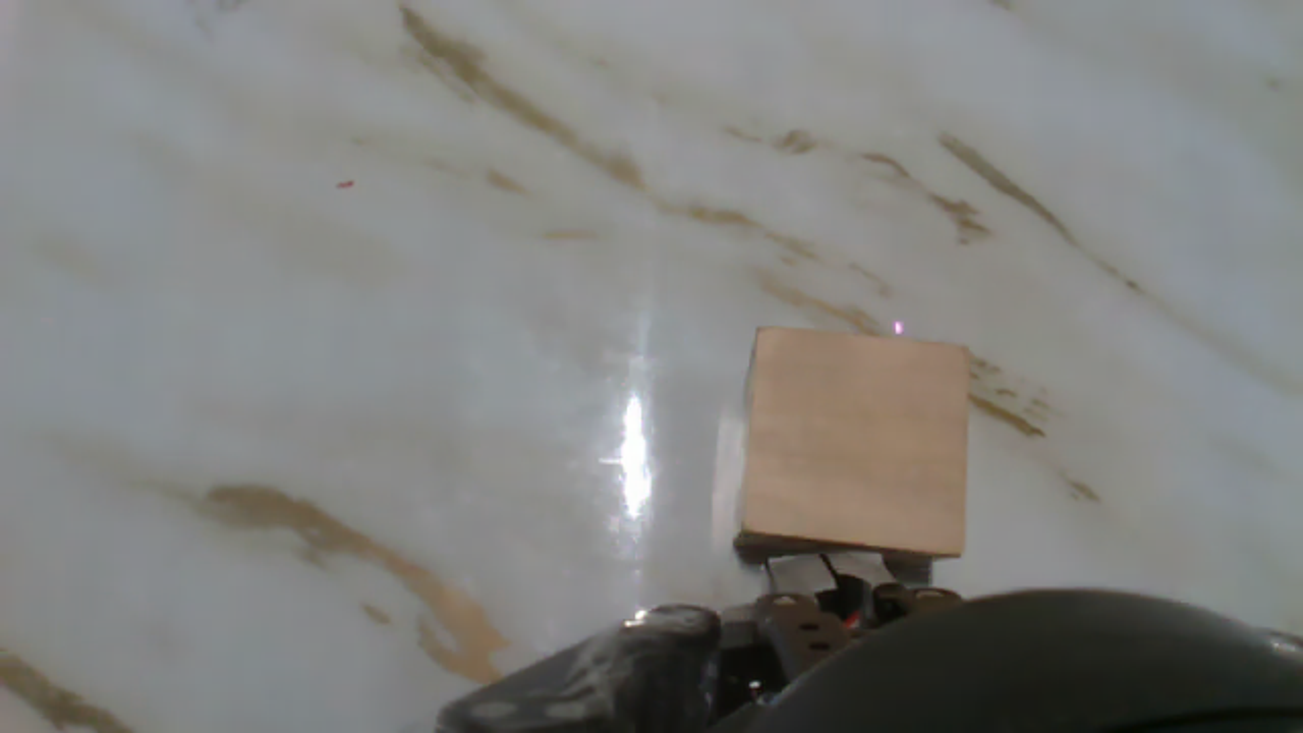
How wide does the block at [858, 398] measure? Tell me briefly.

Close to 5.1 cm.

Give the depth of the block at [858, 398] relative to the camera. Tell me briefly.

21.3 cm, roughly.

